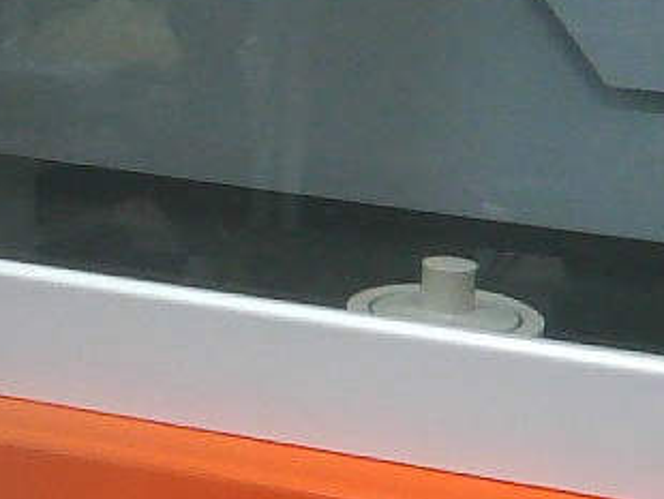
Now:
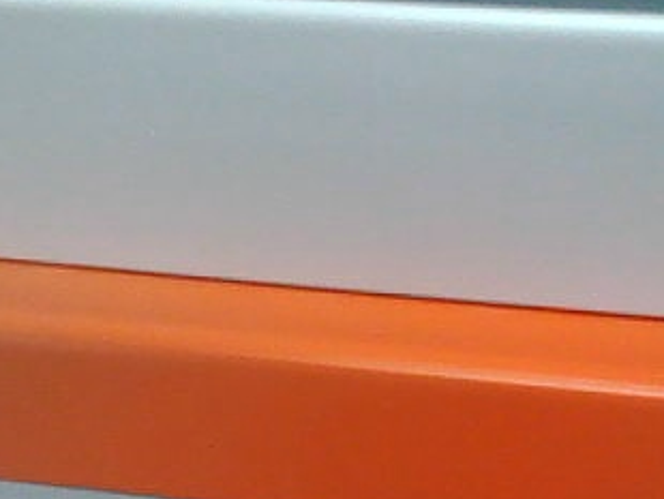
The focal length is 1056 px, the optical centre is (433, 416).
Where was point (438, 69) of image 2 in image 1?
[540, 373]
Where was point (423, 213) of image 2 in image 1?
[524, 443]
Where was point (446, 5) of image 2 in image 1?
[547, 341]
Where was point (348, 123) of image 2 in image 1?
[488, 394]
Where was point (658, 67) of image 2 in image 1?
[657, 385]
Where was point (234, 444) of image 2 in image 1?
out of view
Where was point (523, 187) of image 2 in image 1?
[581, 436]
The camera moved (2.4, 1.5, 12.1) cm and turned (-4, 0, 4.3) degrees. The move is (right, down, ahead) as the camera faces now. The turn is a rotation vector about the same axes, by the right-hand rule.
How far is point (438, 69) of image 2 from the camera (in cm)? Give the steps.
Same point in image 1: (540, 373)
Lens distortion: small
Corrected for the turn = (540, 373) rotated by (4, 0, -4.3) degrees = (534, 291)
Parallax in y = 291 - 69 = 222 px
Pixels from centre = 291 - 416 = -125 px
Depth = (focal length * move down - pixels from centre * move ahead) / parallax = (1056 * 1.5 - (-125) * 12.1) / 222 = (1584 - (-1512.5)) / 222 = 3096.5 / 222 = 13.9 cm
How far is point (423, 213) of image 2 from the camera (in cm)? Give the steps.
Same point in image 1: (524, 443)
Lens distortion: small
Corrected for the turn = (524, 443) rotated by (4, 0, -4.3) degrees = (523, 362)
Parallax in y = 362 - 213 = 149 px
Pixels from centre = 362 - 416 = -54 px
Depth = (focal length * move down - pixels from centre * move ahead) / parallax = (1056 * 1.5 - (-54) * 12.1) / 149 = (1584 - (-653.4)) / 149 = 2237.4 / 149 = 15.0 cm
